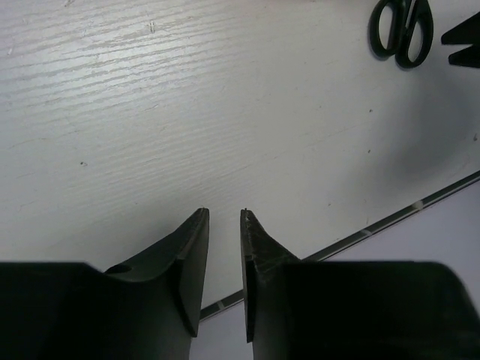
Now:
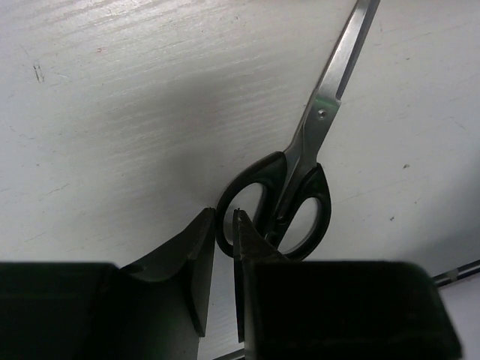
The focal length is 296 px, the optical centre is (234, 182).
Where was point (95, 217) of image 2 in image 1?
[173, 131]
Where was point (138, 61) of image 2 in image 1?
[211, 25]
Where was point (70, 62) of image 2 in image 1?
[173, 22]
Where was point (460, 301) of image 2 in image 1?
[430, 229]
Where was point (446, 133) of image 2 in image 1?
[390, 88]
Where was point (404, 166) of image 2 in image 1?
[370, 110]
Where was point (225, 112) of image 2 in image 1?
[260, 62]
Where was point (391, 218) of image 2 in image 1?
[369, 150]
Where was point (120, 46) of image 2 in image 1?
[202, 16]
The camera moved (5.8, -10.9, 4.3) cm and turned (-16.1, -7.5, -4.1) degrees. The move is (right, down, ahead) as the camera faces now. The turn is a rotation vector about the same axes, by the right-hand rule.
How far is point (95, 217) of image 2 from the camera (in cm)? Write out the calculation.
In image 1: (173, 131)
Lens distortion: small
With the camera's turn undone = (173, 131) rotated by (16.1, 7.5, 4.1) degrees = (216, 37)
Parallax in y = 37 - 217 = -180 px
Pixels from centre = 37 - 182 = -145 px
Depth = (focal length * move down - pixels from centre * move ahead) / parallax = (296 * (-10.9) - (-145) * 4.3) / (-180) = (-3226.4 - (-623.5)) / (-180) = -2602.9 / (-180) = 14.5 cm
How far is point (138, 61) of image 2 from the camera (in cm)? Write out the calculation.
In image 1: (211, 25)
Lens distortion: small
With the camera's turn undone = (211, 25) rotated by (16.1, 7.5, 4.1) degrees = (267, -105)
Parallax in y = -105 - 61 = -166 px
Pixels from centre = -105 - 182 = -287 px
Depth = (focal length * move down - pixels from centre * move ahead) / parallax = (296 * (-10.9) - (-287) * 4.3) / (-166) = (-3226.4 - (-1234.1)) / (-166) = -1992.3 / (-166) = 12.0 cm
